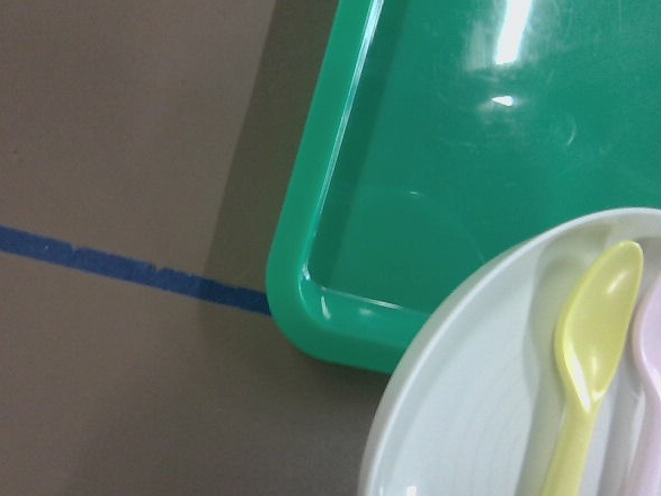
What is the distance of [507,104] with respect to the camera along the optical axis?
0.849 feet

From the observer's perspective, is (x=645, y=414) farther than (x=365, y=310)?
No

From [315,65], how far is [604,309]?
15.1 centimetres

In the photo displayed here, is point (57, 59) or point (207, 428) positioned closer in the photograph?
point (57, 59)

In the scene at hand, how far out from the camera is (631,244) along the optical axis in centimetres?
17.2

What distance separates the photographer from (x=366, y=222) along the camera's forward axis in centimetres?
24.4

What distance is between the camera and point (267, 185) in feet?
0.758

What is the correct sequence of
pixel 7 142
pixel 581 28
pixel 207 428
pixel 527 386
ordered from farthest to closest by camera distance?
pixel 581 28 → pixel 207 428 → pixel 7 142 → pixel 527 386

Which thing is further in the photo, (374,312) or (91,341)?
(374,312)

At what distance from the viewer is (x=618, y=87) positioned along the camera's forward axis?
0.277 m

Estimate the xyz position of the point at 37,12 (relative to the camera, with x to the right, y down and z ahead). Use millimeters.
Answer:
(-112, -90, 199)

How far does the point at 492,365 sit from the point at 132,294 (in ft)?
0.485

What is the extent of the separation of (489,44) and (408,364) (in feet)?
0.561

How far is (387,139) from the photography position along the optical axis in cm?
24.3

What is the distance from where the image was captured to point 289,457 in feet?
0.824

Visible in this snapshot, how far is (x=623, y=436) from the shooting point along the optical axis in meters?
0.186

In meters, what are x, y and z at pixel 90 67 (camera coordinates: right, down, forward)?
(-0.095, -0.072, 0.207)

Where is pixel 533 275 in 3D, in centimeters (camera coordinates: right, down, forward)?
(6.6, 0.9, 17.1)

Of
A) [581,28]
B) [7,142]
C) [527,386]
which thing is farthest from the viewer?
[581,28]

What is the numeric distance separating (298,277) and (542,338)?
99 mm

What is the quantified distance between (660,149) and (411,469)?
0.236 meters

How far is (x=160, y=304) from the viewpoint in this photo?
226mm

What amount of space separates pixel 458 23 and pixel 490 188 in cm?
8.0
